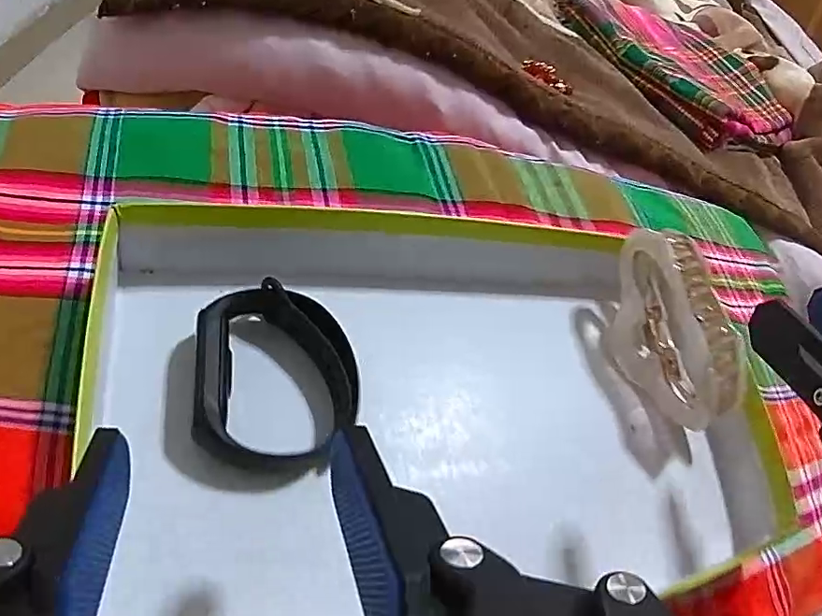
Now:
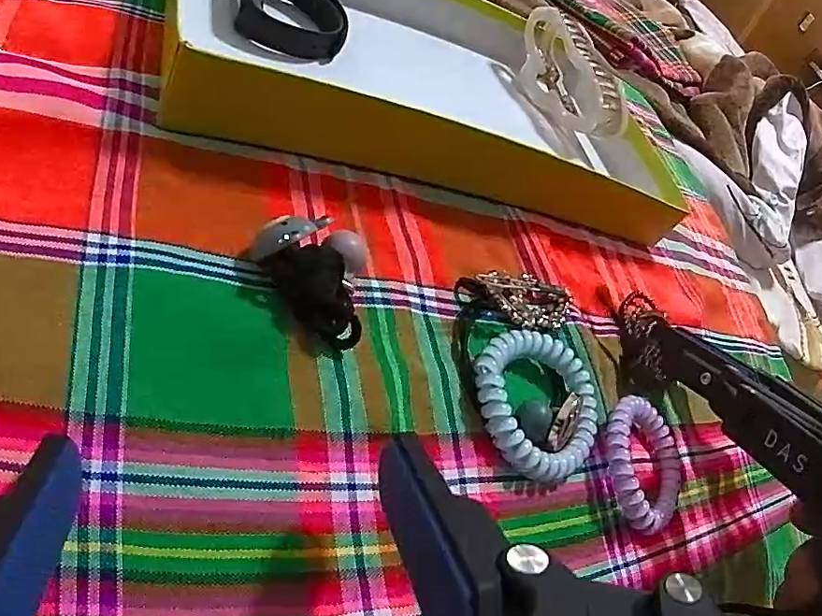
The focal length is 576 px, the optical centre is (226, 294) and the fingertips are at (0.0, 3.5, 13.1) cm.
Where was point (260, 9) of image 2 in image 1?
[223, 430]
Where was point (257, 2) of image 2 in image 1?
[218, 409]
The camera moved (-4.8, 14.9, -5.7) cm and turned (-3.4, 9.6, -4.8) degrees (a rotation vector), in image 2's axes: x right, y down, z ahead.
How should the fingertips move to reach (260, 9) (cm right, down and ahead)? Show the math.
Same point in image 1: (223, 430)
Lens distortion: too large to triangulate
Depth ≈ 22.3 cm
Right of the camera ≈ 1.5 cm
Down from the camera ≈ -12.1 cm
From the fingertips = (right, down, depth) - fingertips = (1.5, -12.1, 22.3) - (0.0, 3.5, 13.1) = (1.5, -15.6, 9.2) cm
Is that point where the fingertips would close? no
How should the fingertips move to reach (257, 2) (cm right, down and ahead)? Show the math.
Same point in image 1: (218, 409)
Lens distortion: too large to triangulate
Depth ≈ 22.5 cm
Right of the camera ≈ 1.4 cm
Down from the camera ≈ -12.6 cm
From the fingertips = (right, down, depth) - fingertips = (1.4, -12.6, 22.5) - (0.0, 3.5, 13.1) = (1.4, -16.1, 9.4) cm
Is that point where the fingertips would close? no
